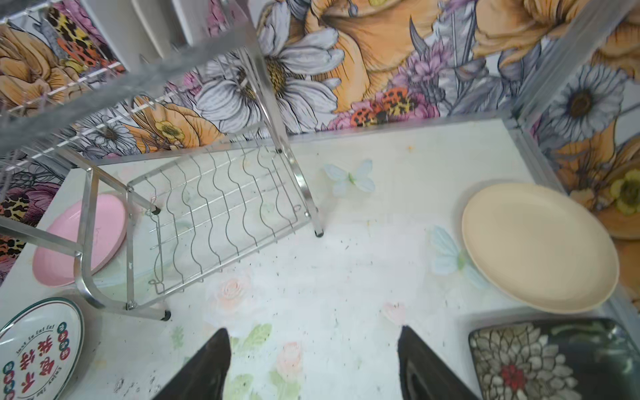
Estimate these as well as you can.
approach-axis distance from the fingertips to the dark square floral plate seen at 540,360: 0.113 meters
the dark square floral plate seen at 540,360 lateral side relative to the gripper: right
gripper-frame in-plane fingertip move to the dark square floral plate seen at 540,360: 0.298 meters right, 0.204 meters down
